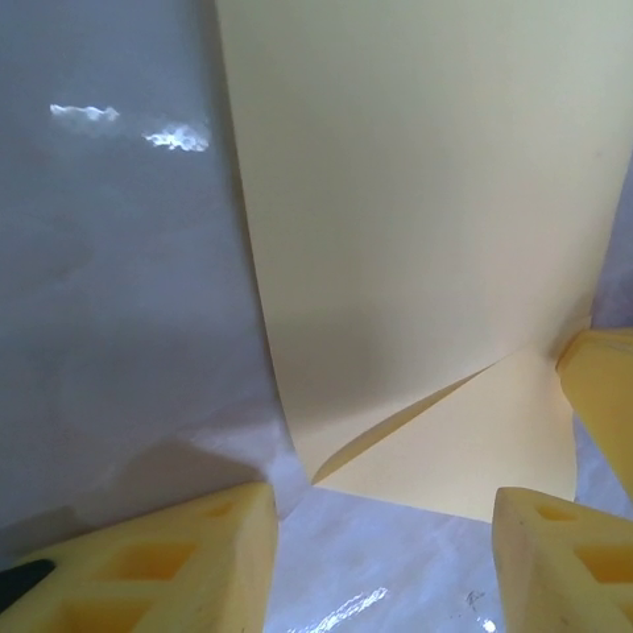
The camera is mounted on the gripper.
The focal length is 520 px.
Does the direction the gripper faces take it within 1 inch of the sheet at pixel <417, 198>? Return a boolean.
False
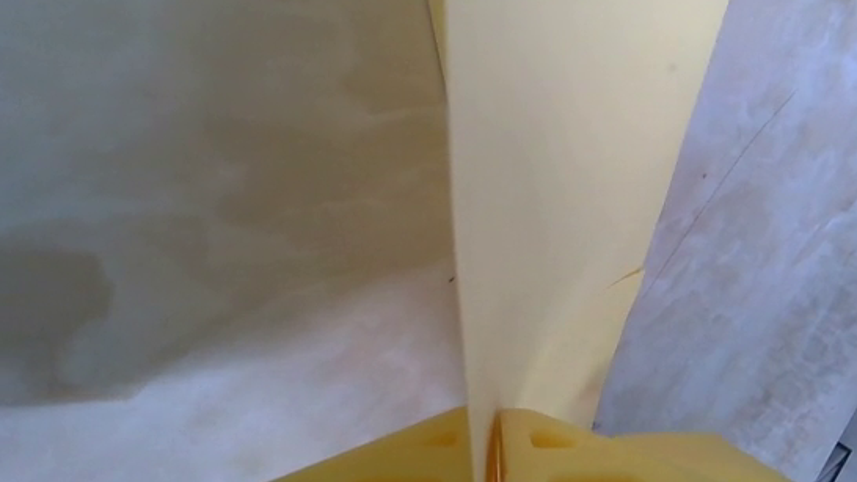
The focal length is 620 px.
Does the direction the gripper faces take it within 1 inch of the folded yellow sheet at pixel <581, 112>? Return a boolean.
False
